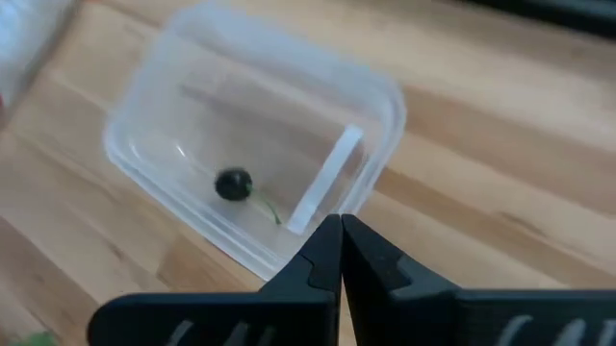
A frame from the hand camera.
> Is the breadth of the dark cherry smaller than 10 mm?
a) Yes
b) No
b
> depth from camera for the dark cherry
a) 229 mm
b) 122 mm
a
